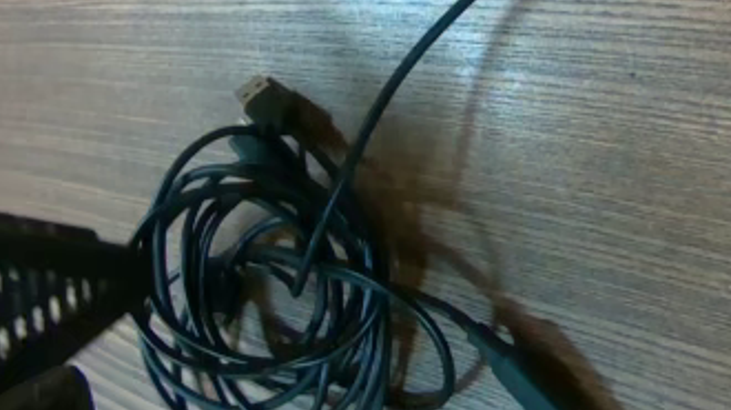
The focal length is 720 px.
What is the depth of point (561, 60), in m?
0.203
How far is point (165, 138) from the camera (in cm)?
29.8
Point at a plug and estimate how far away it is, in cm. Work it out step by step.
Location: (528, 377)
Edges: (521, 407), (562, 370)
Size in the image = sqrt((562 - 521)^2 + (407 - 370)^2) = 55 px
Real size: about 1.6 cm
Distance = focal length * real size / size in the image = 720 * 1.6 / 55 = 20.9 cm
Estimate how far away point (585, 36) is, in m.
0.199
